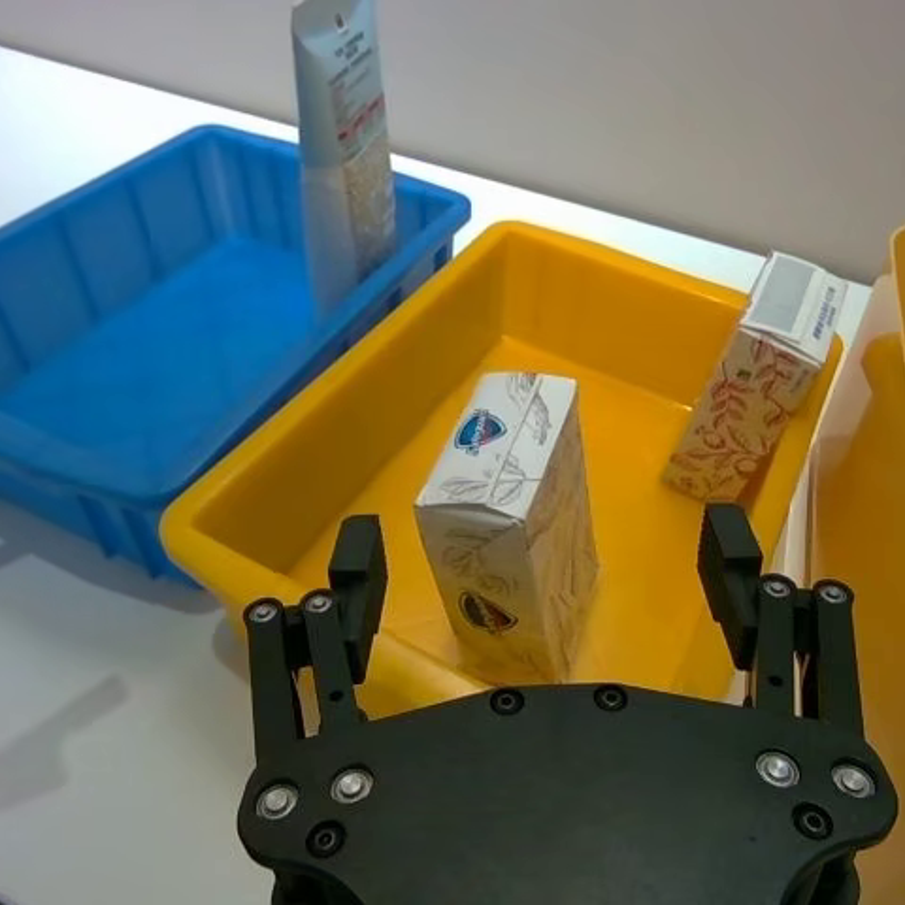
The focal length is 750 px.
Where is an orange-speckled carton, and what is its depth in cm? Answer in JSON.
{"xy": [743, 396], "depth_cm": 29.6}
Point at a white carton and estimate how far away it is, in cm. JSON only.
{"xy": [502, 498], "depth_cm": 20.5}
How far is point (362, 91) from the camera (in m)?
0.32
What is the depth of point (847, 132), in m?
0.46
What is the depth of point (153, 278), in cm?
42.5
